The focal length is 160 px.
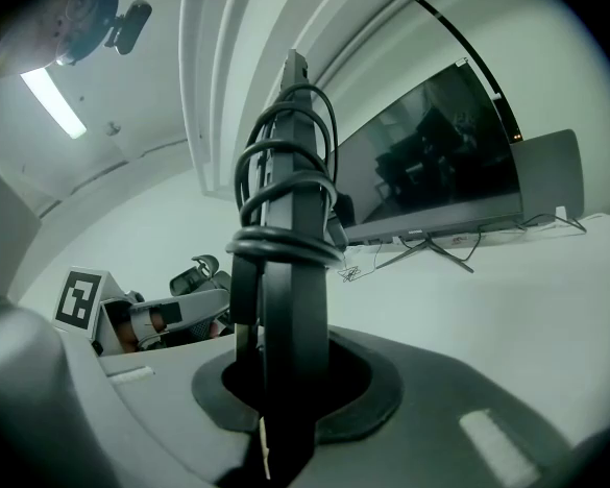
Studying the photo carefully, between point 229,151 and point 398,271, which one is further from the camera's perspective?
point 229,151

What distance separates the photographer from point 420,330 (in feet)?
0.861

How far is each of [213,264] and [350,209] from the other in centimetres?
84.6

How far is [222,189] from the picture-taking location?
2.136 metres

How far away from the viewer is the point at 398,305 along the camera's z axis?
360mm

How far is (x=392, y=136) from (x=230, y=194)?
7.680ft

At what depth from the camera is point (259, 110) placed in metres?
0.993

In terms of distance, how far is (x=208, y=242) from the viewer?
1.920 metres

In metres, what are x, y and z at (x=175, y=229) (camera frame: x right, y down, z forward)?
(-1.708, -0.185, 1.725)

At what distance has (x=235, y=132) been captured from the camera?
1220mm

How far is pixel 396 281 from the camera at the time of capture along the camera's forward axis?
0.446m

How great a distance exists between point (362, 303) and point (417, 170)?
15.95 inches

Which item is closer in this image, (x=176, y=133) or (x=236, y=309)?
(x=236, y=309)

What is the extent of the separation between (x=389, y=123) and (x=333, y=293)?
578 millimetres

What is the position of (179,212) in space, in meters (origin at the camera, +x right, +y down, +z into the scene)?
(-1.705, -0.434, 1.785)

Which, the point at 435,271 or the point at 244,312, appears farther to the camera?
the point at 435,271

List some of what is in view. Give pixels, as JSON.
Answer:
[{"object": "black cord", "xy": [281, 240]}]

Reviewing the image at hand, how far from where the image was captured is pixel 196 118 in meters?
0.782
